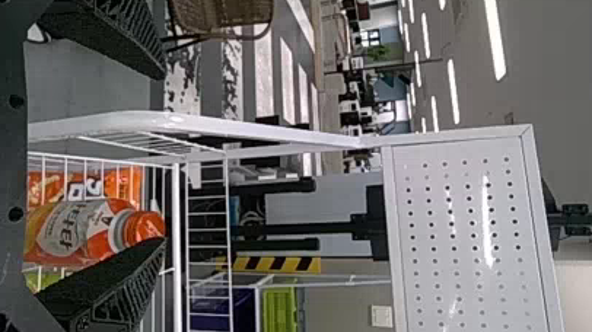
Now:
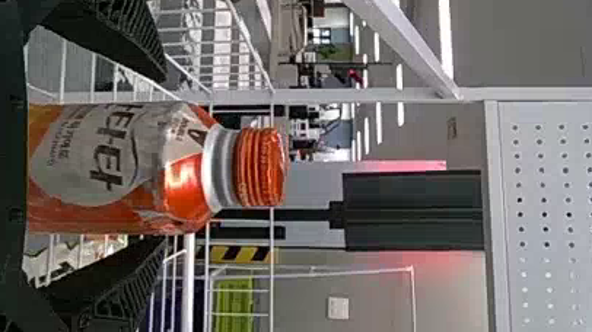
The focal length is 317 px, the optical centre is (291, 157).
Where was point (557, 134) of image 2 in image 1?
[441, 170]
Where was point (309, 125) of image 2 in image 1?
[363, 131]
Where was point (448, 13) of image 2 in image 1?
[494, 2]
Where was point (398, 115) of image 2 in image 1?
[454, 115]
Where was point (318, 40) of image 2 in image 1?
[367, 42]
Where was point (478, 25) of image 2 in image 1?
[528, 11]
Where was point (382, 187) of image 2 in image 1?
hidden
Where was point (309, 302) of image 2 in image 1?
[353, 310]
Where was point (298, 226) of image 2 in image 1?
[337, 236]
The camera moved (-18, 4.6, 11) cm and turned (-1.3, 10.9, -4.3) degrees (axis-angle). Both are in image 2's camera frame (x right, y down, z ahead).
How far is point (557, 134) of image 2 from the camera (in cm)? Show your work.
Match in image 1: (441, 170)
Lens distortion: small
With the camera's turn undone = (441, 170) rotated by (1.3, -10.9, 4.3) degrees = (371, 170)
Shift in x = 371 - 557 = -186 px
Pixels from centre = 371 - 291 = 80 px
Depth = (focal length × move right - pixels from centre × move ahead) / shift = (317 × (-18) - 80 × 11) / (-186) = (-5706 - 880) / (-186) = -6586 / (-186) = 35.4 cm
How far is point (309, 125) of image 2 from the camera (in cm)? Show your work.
Match in image 1: (363, 131)
Lens distortion: small
With the camera's turn undone = (363, 131) rotated by (1.3, -10.9, 4.3) degrees = (304, 128)
Shift in x = 304 - 309 = -5 px, too small to triangulate
Estimated depth ≈ 849.6 cm
